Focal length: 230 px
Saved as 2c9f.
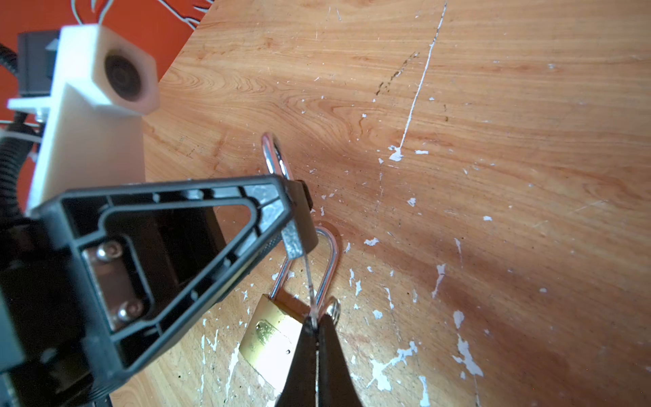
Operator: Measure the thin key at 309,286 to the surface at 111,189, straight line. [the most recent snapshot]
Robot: 14.9 cm
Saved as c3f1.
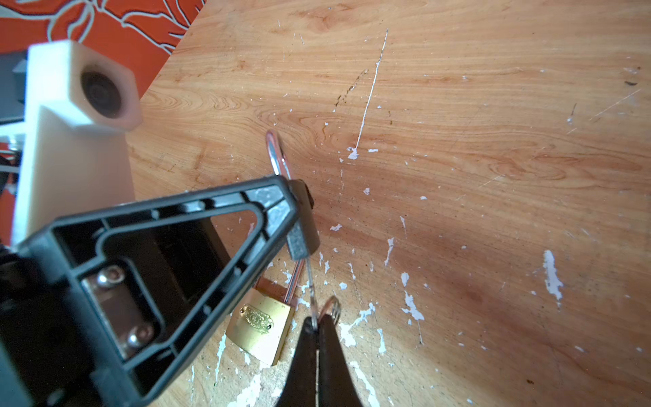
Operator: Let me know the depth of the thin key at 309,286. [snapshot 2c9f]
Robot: 19.3 cm
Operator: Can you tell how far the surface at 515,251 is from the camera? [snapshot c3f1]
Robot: 16.1 cm
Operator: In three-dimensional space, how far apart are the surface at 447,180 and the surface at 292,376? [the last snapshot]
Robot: 18.8 cm
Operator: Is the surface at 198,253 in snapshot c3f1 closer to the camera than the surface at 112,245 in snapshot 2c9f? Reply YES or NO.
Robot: NO
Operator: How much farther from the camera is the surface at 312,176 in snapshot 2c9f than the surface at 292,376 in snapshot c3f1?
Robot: 17.3 cm
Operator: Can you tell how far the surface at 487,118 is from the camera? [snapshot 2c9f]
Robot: 18.3 cm
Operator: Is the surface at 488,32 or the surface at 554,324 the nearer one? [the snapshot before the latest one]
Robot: the surface at 554,324
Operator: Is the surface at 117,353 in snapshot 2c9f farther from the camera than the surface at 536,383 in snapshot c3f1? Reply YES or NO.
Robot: NO
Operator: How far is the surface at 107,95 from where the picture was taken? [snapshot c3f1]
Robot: 11.2 cm
